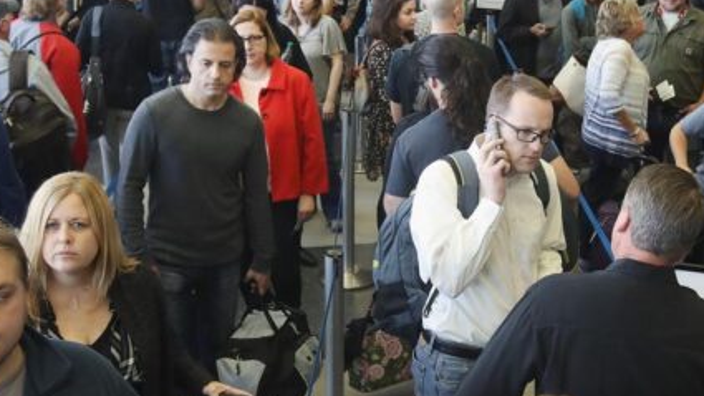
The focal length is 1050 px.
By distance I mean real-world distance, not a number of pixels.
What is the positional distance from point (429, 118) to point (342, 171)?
2387mm

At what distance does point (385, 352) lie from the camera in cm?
453

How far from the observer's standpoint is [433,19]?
5260 mm

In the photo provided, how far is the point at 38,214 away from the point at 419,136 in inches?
60.8

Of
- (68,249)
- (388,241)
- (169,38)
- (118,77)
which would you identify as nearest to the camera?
(68,249)

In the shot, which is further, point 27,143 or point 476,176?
point 27,143

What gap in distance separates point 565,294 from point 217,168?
2.02 metres

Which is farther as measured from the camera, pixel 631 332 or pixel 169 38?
pixel 169 38

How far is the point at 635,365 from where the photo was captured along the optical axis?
7.83ft

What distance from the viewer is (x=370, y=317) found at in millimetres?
3923

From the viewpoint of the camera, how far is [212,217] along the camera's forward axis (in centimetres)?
421

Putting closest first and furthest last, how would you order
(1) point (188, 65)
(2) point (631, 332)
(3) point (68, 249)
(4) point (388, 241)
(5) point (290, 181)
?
(2) point (631, 332) → (3) point (68, 249) → (4) point (388, 241) → (1) point (188, 65) → (5) point (290, 181)

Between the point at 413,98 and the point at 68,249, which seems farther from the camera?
the point at 413,98

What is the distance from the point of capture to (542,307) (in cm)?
248

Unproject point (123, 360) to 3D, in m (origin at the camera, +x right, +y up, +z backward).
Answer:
(-0.62, -0.44, -2.93)

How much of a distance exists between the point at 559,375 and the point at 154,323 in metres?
1.18

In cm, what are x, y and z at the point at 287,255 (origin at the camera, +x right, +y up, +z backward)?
(-32, -30, -541)

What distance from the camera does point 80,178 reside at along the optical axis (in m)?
3.03

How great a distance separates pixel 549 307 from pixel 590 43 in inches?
168

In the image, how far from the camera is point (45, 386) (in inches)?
86.8

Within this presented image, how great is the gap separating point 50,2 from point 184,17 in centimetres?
247

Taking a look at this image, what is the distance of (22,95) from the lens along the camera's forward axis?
16.5ft

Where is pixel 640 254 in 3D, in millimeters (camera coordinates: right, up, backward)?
(687, -135, -2448)
